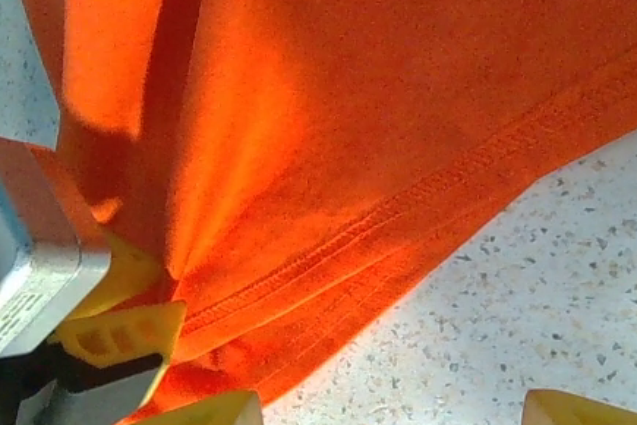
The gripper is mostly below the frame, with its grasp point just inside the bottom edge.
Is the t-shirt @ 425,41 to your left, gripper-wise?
no

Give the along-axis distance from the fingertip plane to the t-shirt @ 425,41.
The t-shirt @ 425,41 is 12.2 centimeters ahead.

